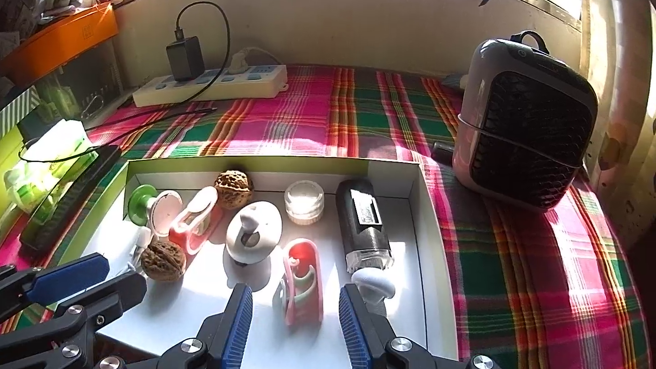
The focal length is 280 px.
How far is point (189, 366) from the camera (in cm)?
6.9
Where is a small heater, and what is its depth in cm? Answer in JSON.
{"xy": [511, 103], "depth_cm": 13.6}
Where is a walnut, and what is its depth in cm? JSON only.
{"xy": [164, 260], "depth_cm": 15.8}
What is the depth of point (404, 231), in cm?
18.5
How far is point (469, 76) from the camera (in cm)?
15.8
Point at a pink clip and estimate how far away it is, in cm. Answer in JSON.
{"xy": [301, 280], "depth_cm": 15.1}
